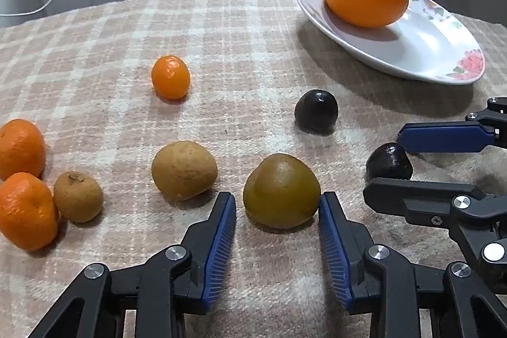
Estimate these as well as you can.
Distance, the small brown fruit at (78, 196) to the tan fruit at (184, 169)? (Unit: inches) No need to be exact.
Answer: 2
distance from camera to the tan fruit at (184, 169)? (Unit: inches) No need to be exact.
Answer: 4
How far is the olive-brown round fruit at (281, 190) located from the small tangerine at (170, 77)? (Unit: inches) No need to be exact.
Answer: 4
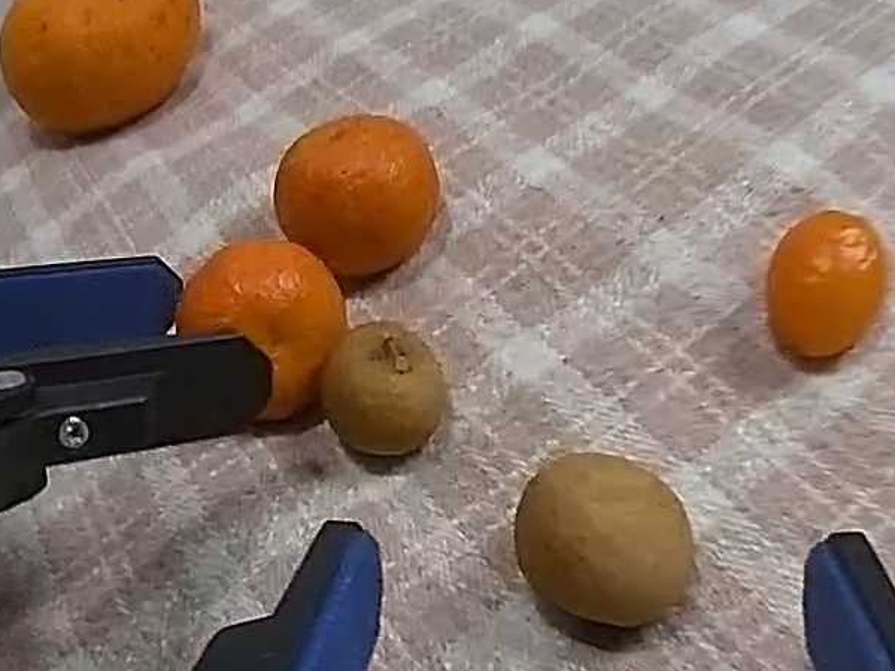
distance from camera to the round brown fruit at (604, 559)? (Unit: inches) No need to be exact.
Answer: 5
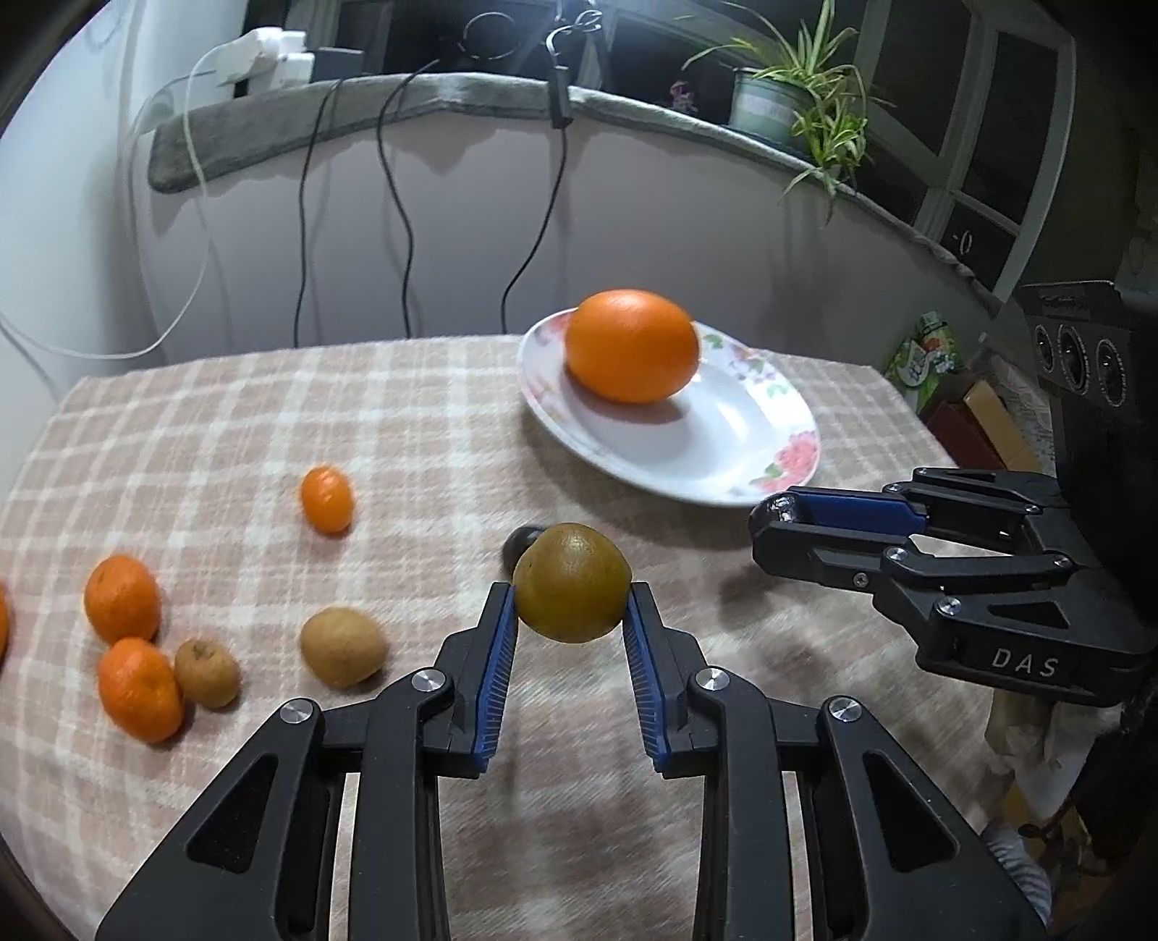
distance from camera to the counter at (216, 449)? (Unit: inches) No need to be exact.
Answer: 7
